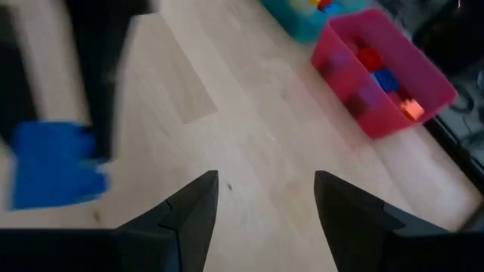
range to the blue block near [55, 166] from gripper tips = 0.083 m
